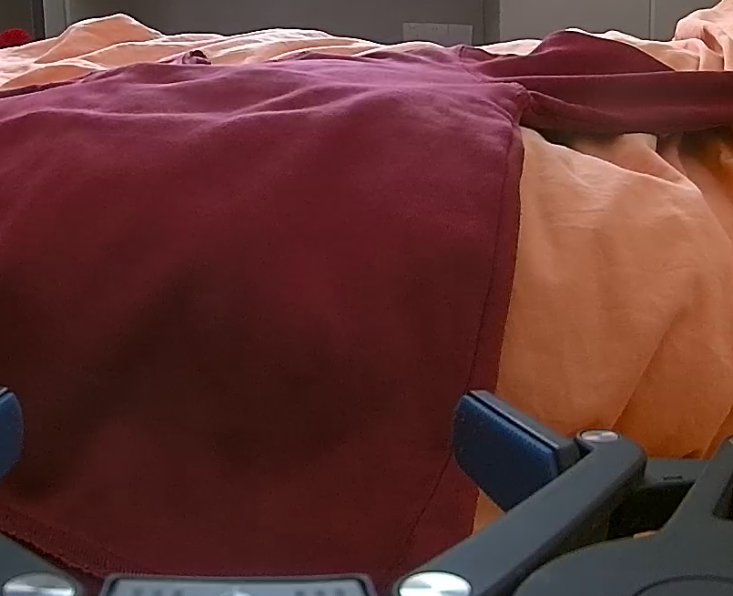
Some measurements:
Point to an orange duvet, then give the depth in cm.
x=732, y=284, 23.2 centimeters
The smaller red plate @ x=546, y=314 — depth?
not in this picture
